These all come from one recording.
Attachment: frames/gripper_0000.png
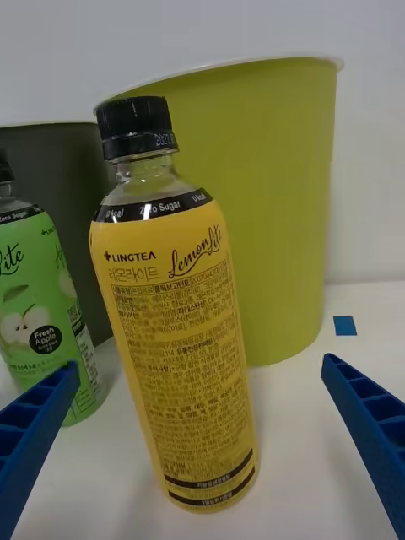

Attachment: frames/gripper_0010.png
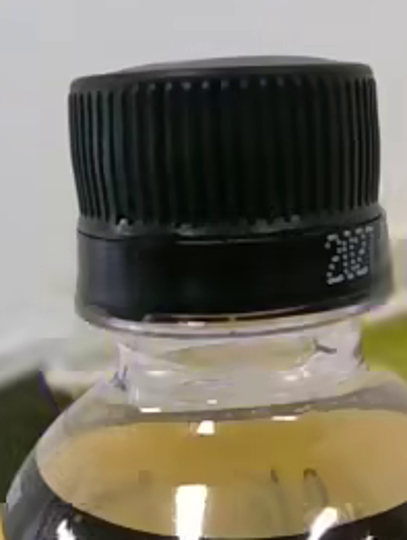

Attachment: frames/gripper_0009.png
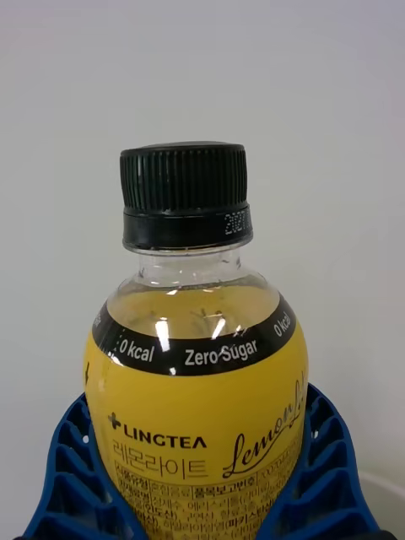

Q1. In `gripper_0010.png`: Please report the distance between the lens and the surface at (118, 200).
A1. 8.9 cm.

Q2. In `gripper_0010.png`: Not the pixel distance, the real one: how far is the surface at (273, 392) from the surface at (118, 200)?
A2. 2.7 cm.

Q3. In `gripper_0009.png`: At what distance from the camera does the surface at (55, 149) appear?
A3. 27.3 cm.

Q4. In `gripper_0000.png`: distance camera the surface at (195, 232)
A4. 12.9 cm.

